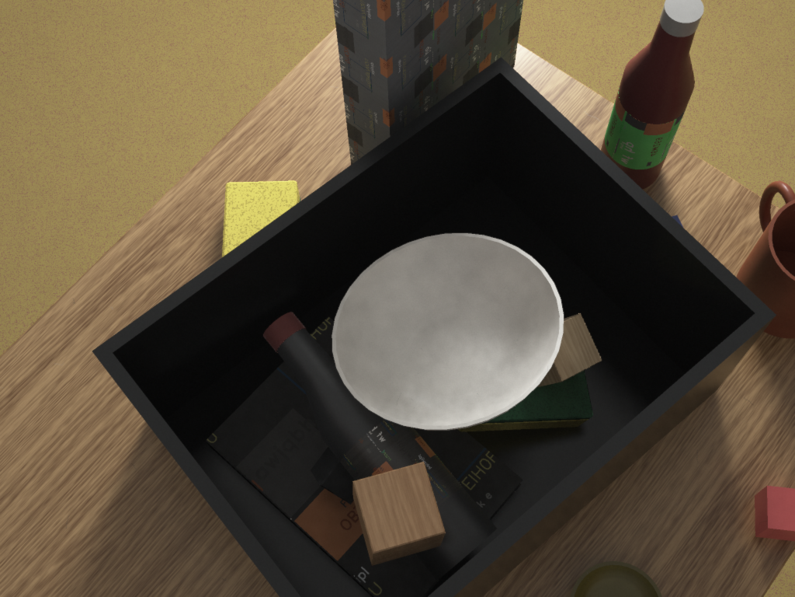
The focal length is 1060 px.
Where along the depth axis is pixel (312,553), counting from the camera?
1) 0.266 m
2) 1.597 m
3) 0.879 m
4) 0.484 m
3
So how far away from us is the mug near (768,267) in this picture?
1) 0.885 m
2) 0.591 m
1
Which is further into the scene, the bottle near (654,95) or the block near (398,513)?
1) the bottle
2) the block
1
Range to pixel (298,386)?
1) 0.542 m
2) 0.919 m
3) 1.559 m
2
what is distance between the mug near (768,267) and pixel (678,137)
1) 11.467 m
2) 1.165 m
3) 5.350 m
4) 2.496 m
2
